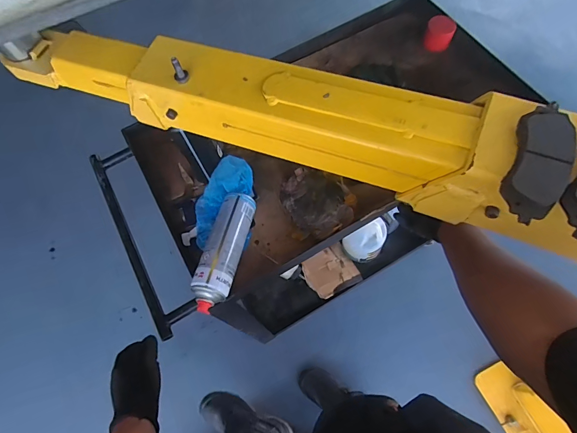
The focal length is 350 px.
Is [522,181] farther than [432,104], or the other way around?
[432,104]

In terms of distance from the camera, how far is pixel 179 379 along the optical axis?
1.305 metres

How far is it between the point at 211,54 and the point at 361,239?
0.934m

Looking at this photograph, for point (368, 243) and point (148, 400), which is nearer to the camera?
point (148, 400)

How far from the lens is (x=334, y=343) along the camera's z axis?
1336mm

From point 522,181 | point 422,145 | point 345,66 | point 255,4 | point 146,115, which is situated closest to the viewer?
point 522,181

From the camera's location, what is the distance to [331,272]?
1.377 m

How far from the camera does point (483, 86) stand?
0.780 metres

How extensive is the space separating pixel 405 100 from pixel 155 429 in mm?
492

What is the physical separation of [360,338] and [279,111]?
112.2 centimetres

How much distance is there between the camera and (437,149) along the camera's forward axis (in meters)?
0.341

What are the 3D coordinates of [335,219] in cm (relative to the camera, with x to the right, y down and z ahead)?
(9.0, 0.6, 68.6)

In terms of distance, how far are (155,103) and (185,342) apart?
44.96 inches

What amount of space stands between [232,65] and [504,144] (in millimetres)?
293

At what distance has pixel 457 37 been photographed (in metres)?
0.827

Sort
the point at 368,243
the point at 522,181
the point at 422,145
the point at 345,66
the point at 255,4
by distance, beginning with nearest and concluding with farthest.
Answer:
the point at 522,181 → the point at 422,145 → the point at 345,66 → the point at 368,243 → the point at 255,4

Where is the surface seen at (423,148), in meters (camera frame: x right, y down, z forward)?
(0.131, -0.066, 0.345)

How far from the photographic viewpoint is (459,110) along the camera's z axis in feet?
1.171

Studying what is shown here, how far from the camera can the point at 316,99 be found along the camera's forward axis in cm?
37.3

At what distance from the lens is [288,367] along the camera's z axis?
4.447 feet

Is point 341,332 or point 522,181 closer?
point 522,181

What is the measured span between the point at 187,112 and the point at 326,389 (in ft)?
3.714

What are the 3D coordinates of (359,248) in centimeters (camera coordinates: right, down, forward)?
(25.0, 11.2, 125.3)
